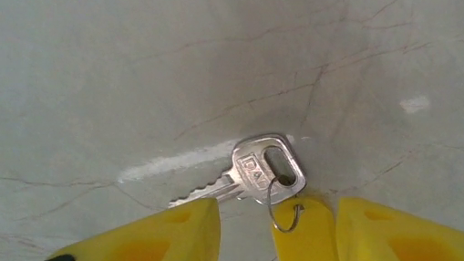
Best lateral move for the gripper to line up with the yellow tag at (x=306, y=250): right.
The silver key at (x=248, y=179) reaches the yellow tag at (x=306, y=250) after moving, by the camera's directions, 2.0 centimeters to the right, 2.7 centimeters down and 0.5 centimeters forward.
